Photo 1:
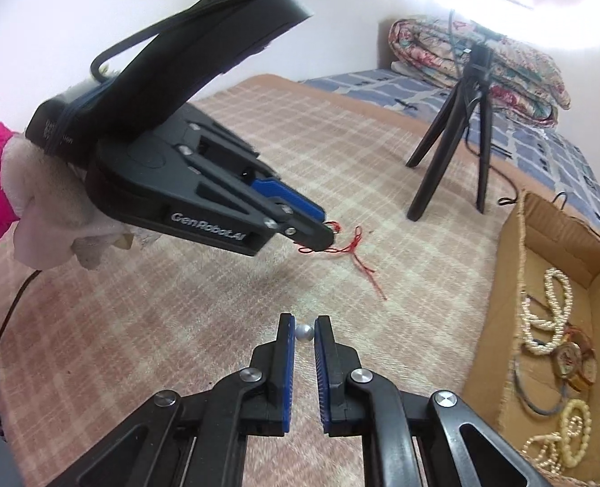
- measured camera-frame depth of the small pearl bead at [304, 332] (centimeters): 11.6
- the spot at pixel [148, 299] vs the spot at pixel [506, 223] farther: spot at pixel [506, 223]
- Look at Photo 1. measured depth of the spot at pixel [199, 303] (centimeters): 19.5
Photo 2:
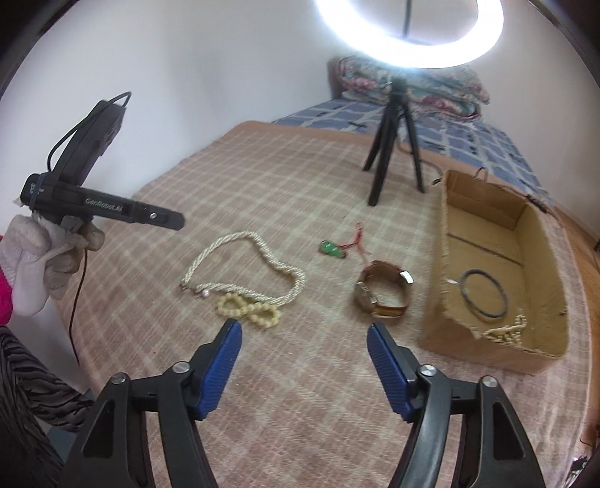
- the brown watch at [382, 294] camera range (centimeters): 22.7
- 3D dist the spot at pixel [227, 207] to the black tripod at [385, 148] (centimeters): 25.8
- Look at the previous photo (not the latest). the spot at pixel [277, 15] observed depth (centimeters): 6.9
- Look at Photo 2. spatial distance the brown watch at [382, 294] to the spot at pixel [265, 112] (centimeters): 77.1
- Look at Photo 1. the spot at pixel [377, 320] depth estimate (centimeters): 18.8
